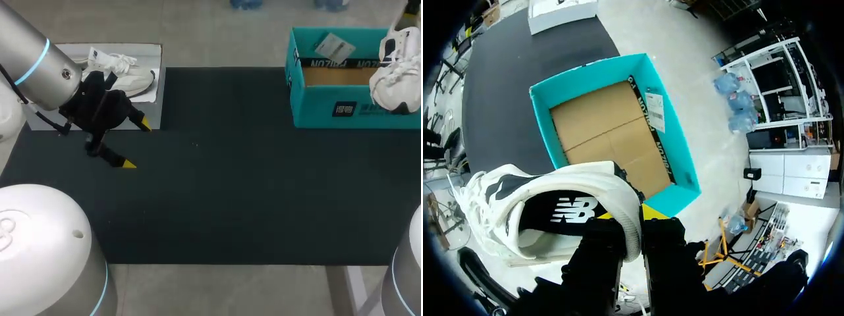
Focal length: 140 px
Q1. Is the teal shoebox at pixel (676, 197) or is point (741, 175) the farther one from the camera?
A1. Looks like point (741, 175).

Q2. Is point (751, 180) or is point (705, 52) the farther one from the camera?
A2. Looks like point (751, 180).

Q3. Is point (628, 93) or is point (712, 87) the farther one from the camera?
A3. Looks like point (712, 87).

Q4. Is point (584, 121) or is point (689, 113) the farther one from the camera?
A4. Looks like point (689, 113).

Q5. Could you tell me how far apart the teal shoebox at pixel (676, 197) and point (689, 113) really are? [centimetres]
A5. It's about 136 centimeters.

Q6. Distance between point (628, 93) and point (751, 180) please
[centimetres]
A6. The distance is about 313 centimeters.

